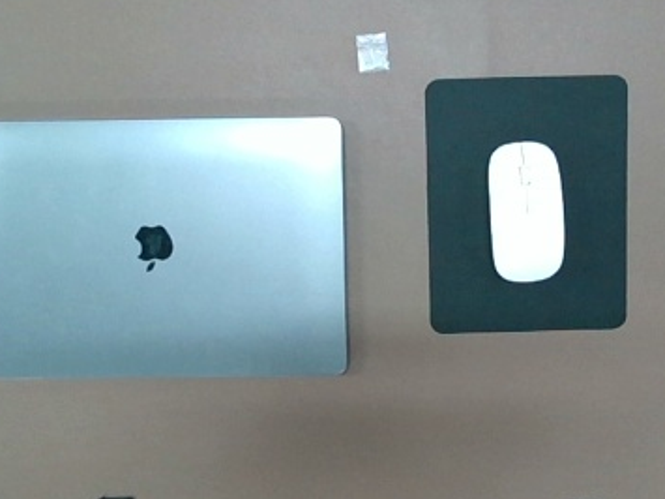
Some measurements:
Prompt: What's the real length of the white mouse, longest dimension?
1: 4 in 2: 9 in
Response: 1

Prompt: check: width of the white mouse < 5 in?
1: Yes 2: No
Response: 1

Prompt: depth from camera for the small white tag
1: 6 in 2: 11 in 3: 46 in 4: 23 in
Response: 4

